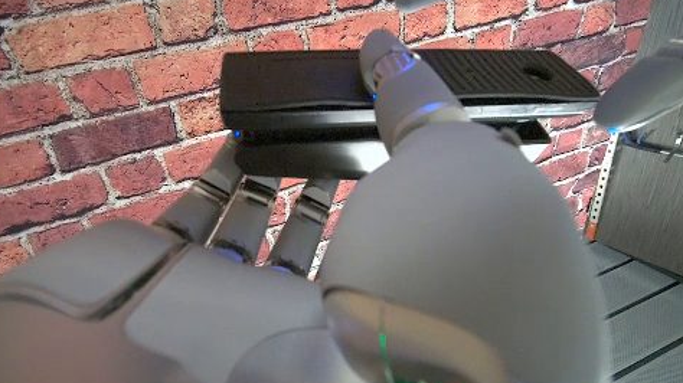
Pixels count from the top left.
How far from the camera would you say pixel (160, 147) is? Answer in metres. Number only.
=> 0.520
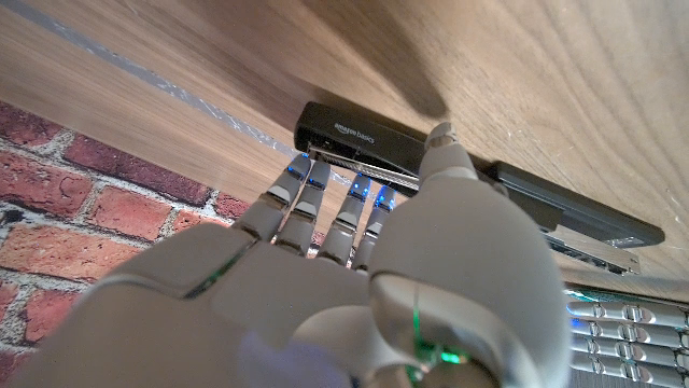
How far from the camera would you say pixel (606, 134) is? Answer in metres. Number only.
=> 0.126
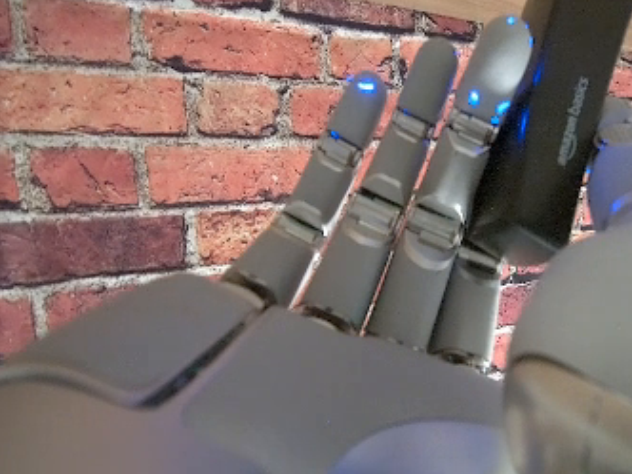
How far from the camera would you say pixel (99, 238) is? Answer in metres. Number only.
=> 0.522
